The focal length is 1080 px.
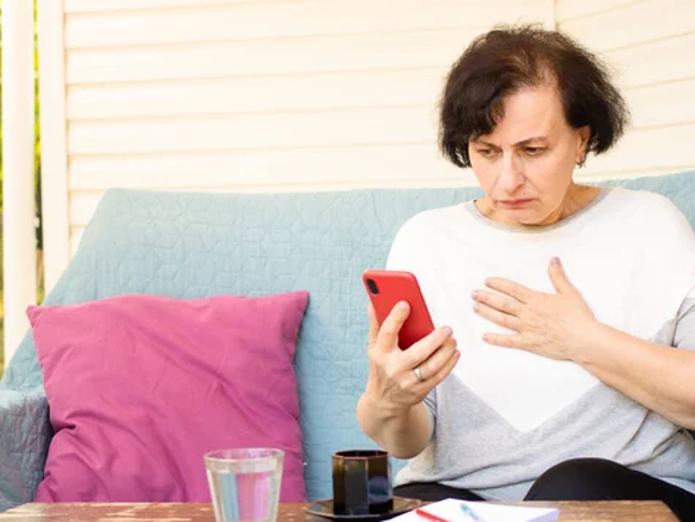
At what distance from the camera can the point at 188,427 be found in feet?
6.63

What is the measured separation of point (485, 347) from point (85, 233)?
104 cm

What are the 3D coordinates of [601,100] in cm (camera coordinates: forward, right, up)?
(180, 42, 27)

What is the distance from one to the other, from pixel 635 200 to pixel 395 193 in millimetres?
597

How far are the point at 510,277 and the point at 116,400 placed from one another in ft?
2.53

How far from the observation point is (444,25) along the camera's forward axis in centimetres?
302

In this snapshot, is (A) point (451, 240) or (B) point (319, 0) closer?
(A) point (451, 240)

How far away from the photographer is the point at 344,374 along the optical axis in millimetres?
2194

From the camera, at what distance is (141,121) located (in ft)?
10.5

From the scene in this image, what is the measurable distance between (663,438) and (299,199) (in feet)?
3.24

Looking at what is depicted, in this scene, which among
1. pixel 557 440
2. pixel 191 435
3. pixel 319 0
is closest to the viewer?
pixel 557 440

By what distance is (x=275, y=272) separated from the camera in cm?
227

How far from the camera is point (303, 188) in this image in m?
3.11

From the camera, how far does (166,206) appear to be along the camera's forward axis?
237 centimetres

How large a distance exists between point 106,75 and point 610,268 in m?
1.92

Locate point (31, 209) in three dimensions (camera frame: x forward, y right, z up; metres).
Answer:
(3.34, -0.98, 0.16)

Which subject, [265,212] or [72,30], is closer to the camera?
[265,212]

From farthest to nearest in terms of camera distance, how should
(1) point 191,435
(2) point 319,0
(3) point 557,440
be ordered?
(2) point 319,0 → (1) point 191,435 → (3) point 557,440

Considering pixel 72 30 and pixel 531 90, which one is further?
pixel 72 30

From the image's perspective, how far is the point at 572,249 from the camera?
1802 millimetres

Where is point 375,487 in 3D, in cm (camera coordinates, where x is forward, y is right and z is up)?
(126, 3, -26)

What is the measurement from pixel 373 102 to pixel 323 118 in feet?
0.51

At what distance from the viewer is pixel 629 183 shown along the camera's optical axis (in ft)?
6.98
